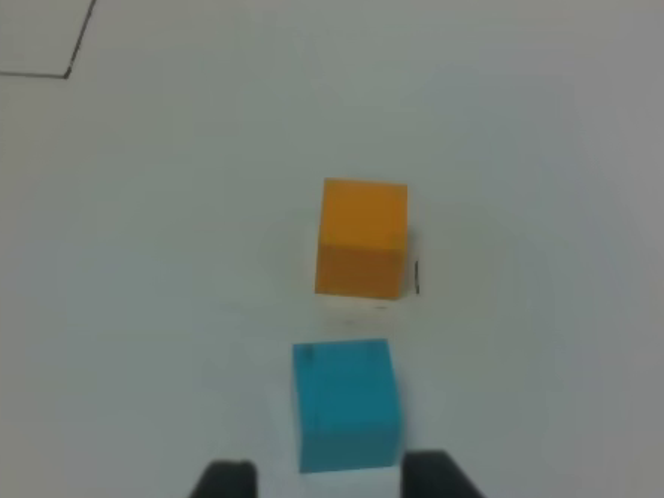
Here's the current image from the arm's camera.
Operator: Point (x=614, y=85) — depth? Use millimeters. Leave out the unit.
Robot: 548
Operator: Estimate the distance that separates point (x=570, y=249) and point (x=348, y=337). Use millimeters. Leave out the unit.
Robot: 127
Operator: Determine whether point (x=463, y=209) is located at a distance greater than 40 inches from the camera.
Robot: no
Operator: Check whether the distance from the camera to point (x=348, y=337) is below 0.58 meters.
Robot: yes
